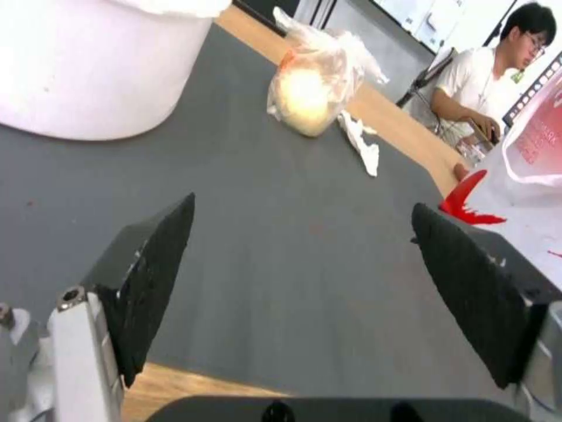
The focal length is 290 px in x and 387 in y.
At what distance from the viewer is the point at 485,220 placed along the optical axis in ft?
1.288

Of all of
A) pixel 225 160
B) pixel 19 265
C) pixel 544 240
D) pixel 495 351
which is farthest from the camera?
pixel 544 240

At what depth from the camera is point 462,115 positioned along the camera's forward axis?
178.9cm

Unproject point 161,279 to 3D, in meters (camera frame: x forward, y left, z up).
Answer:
(0.098, 0.041, -0.017)

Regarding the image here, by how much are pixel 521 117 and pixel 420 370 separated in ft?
0.833

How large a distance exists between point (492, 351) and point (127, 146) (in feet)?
0.740

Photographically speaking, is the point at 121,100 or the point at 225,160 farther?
the point at 225,160

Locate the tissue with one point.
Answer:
[363, 149]

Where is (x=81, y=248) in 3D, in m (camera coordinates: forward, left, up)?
(0.155, 0.108, -0.015)

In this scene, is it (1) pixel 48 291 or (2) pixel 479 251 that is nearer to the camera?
(2) pixel 479 251

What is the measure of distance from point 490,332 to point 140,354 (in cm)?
10.6

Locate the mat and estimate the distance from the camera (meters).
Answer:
[281,281], 0.218 meters

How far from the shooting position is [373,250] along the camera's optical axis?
30.9cm

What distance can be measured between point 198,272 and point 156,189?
5.7 centimetres

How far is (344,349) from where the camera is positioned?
21.3 cm

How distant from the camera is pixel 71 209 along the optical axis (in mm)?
163

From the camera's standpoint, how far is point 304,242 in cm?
25.6

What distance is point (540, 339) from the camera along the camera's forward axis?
0.073 meters

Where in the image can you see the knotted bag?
[307, 94]

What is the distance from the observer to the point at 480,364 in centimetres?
29.8
